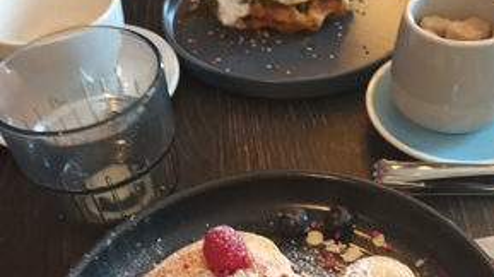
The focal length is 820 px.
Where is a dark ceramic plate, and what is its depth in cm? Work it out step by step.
Location: (299, 50)
Edge pixels: (176, 50), (399, 23)
Size in pixels = √((399 - 176)² + (50 - 23)²) = 225 px
Real size ≈ 18.8 cm
Depth = focal length × real size / size in pixels = 820 × 18.8 / 225 = 68.5 cm
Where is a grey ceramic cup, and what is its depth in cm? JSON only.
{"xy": [457, 64], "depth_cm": 54.1}
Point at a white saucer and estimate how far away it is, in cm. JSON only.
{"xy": [481, 144], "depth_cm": 58.0}
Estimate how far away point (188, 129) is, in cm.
62.3
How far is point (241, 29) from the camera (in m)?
0.712
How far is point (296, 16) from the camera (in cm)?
69.6
